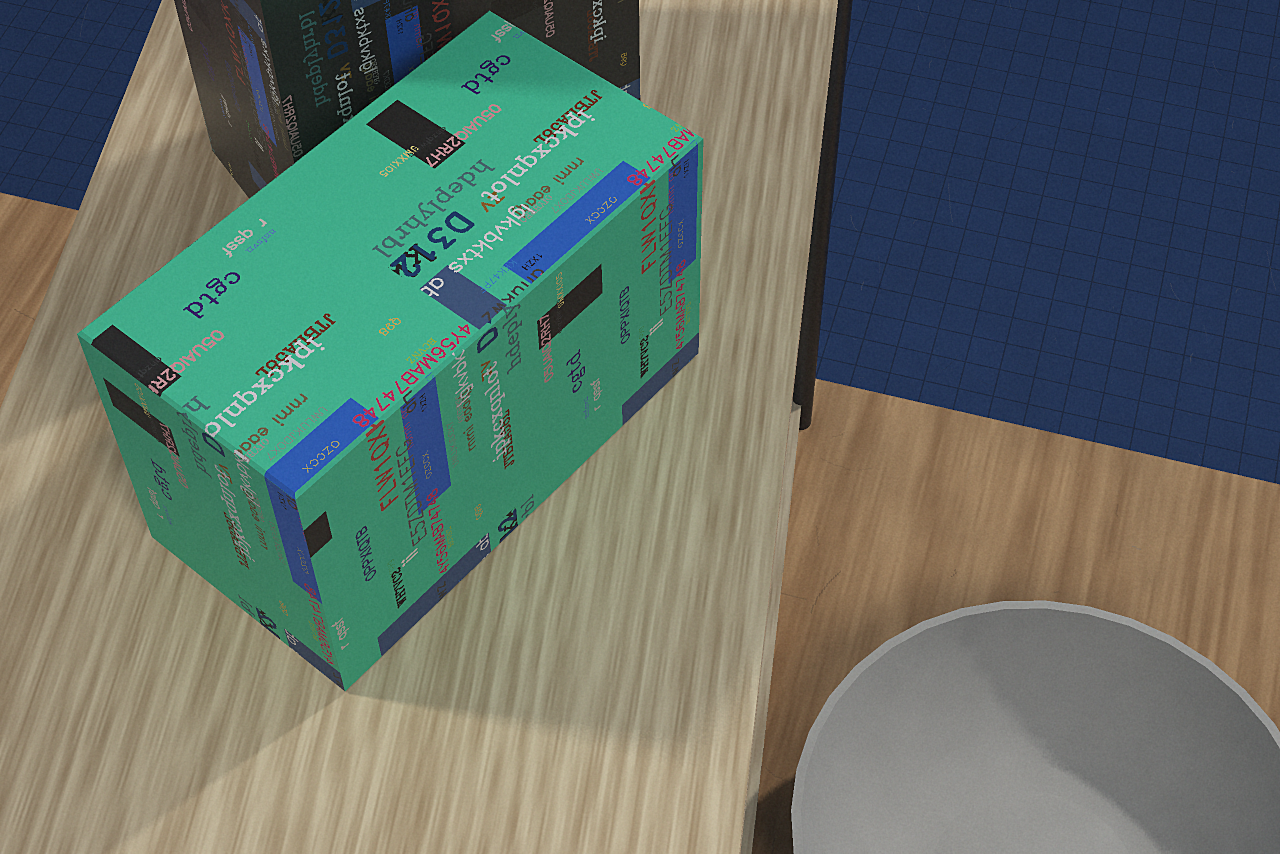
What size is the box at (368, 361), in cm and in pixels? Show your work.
Physical span: about 14.5 cm
Endpoints: (170, 551), (640, 101)
Apparent span = sqrt((640 - 170)^2 + (551 - 101)^2) = 651 px
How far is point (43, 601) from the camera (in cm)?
46.1
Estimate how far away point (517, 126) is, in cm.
44.1
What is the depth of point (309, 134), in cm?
47.1
